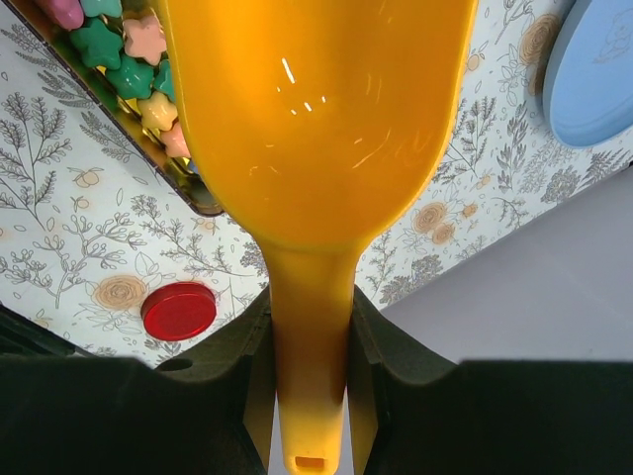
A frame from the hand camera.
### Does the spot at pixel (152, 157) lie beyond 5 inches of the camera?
Yes.

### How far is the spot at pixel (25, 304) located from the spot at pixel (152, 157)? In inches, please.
Approx. 7.1 inches.

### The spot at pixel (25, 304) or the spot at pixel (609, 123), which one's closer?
The spot at pixel (25, 304).

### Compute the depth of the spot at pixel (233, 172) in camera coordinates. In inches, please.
Approx. 3.5 inches.

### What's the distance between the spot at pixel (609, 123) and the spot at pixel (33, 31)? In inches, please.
Approx. 19.2 inches.

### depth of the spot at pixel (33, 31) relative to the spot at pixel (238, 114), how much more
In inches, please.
Approx. 2.7 inches.

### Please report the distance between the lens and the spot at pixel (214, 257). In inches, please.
Approx. 13.0 inches.

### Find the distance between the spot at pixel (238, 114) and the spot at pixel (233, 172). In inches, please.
Approx. 0.5 inches.

